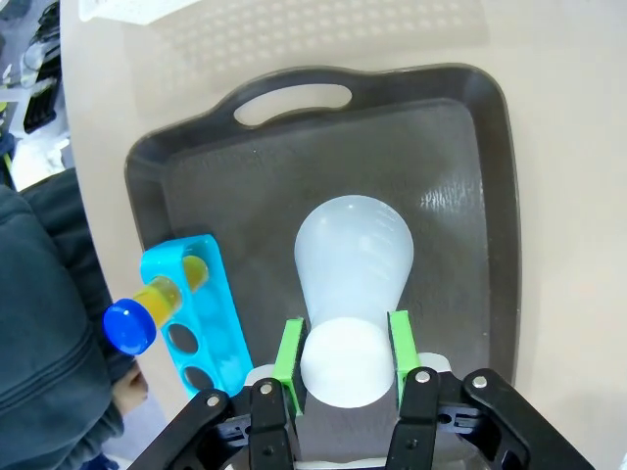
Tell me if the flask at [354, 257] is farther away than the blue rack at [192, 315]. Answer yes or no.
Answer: No.
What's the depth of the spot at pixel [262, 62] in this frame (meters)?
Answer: 0.244 m.
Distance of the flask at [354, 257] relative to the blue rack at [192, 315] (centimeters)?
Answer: 13.0 cm.
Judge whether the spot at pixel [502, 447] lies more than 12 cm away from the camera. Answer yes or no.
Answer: No.
